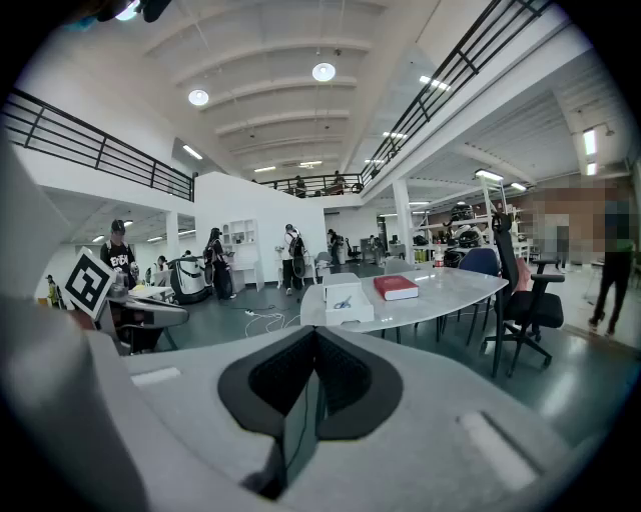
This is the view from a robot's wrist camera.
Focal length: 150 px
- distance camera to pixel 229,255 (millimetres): 3620
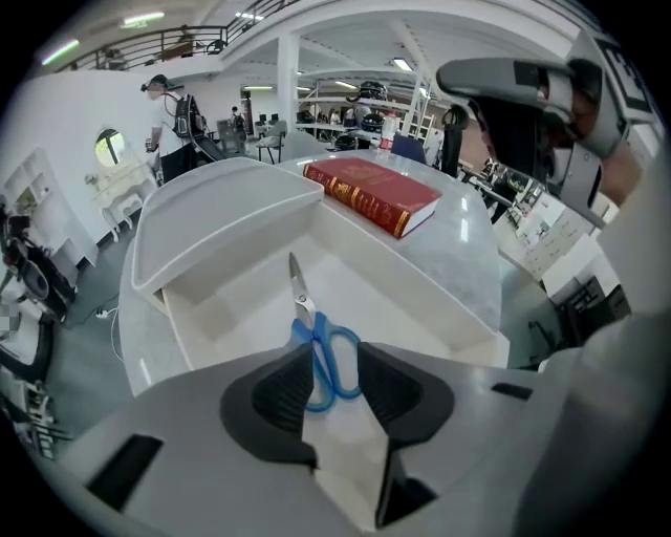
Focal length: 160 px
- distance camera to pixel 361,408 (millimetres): 101
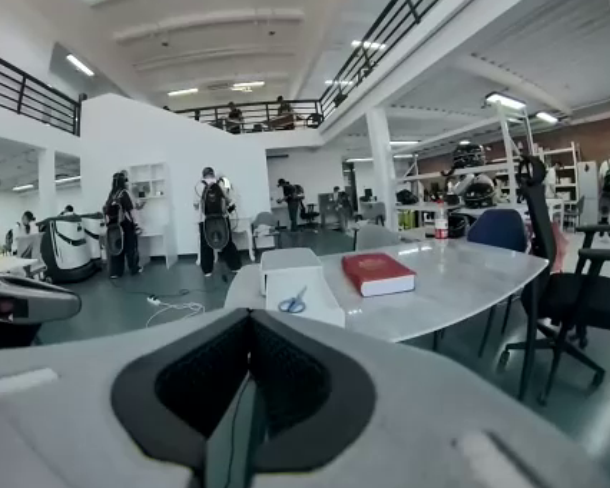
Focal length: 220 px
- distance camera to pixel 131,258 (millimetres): 2833
